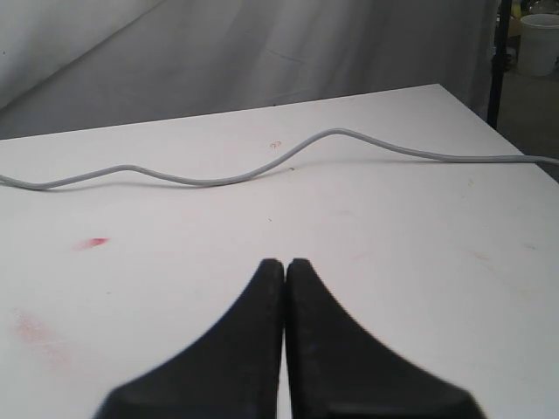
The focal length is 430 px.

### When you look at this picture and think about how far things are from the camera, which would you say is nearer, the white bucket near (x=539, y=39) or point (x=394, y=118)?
Point (x=394, y=118).

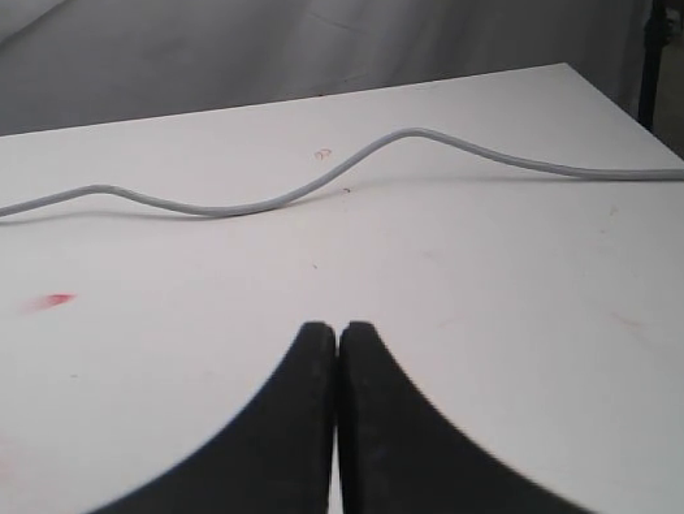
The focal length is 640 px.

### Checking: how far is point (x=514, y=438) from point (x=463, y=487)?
Approximately 275 mm.

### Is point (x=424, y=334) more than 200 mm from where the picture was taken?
Yes.

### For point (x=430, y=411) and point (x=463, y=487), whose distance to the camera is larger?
Point (x=430, y=411).

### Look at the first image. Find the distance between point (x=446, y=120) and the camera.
Approximately 589 mm.

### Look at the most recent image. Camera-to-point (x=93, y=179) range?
Approximately 564 mm.

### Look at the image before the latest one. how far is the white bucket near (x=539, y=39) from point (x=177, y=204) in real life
Approximately 2878 mm.

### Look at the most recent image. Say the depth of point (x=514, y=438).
Approximately 323 mm.

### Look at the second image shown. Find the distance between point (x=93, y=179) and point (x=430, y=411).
Approximately 539 mm.

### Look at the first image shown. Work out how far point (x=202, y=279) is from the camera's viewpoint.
Approximately 379 mm.

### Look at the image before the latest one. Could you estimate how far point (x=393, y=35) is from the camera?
Approximately 944 mm.

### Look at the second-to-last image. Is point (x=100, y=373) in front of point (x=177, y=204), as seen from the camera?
Yes.

